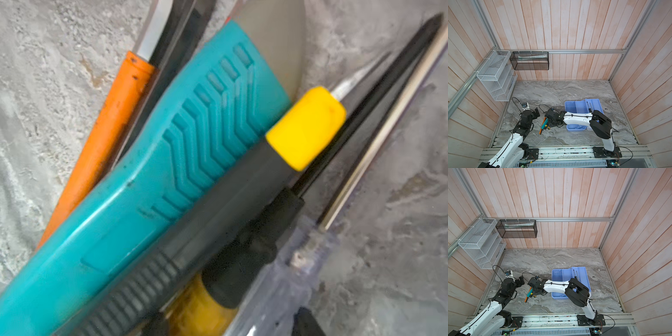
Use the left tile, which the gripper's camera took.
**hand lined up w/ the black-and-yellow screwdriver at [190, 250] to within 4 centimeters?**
yep

